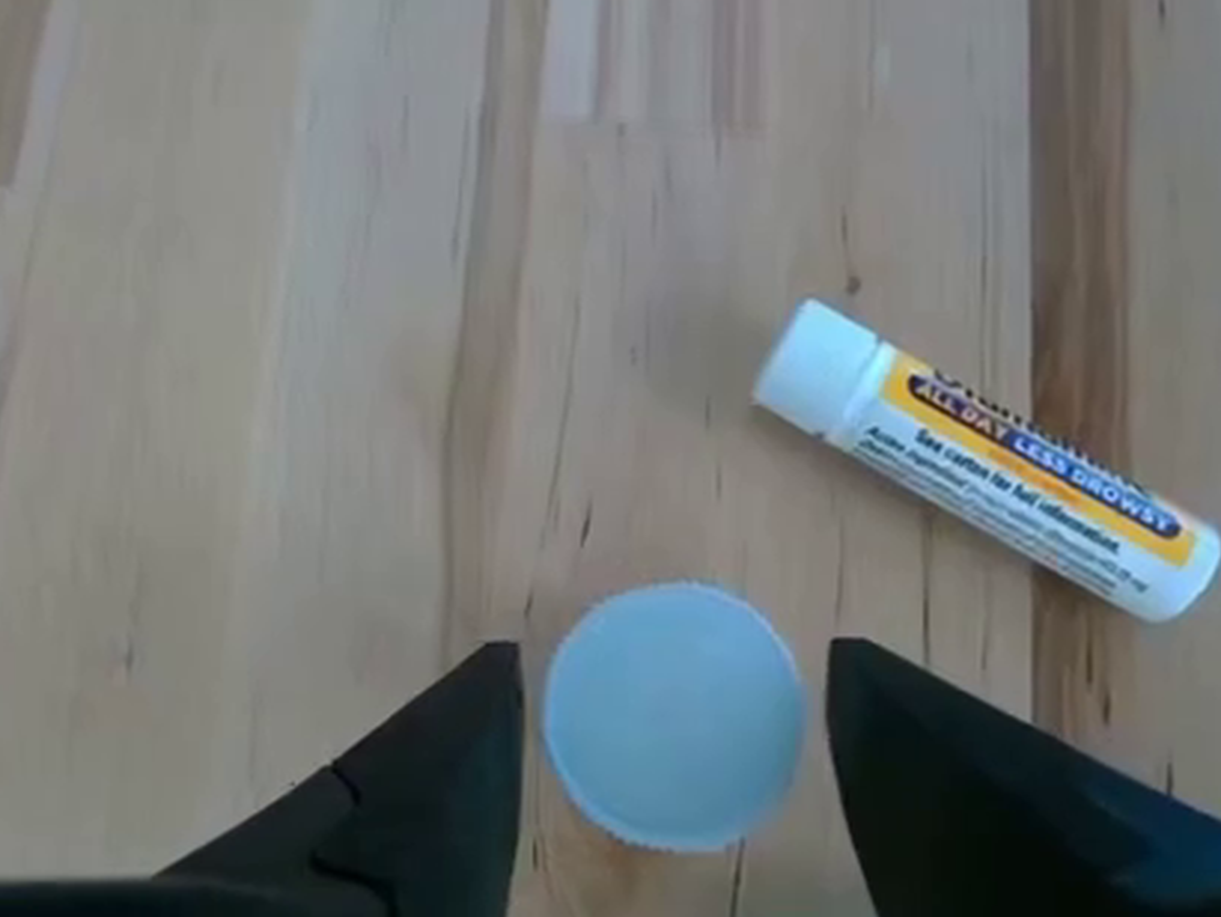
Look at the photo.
How far away from the viewer does the narrow yellow-labelled tube sit? (in cm)
=> 14.4 cm
Let's figure out how wide the narrow yellow-labelled tube is. (in cm)
=> 1.7 cm
Give me the longest visible dimension of the narrow yellow-labelled tube. (in cm)
=> 7.2 cm
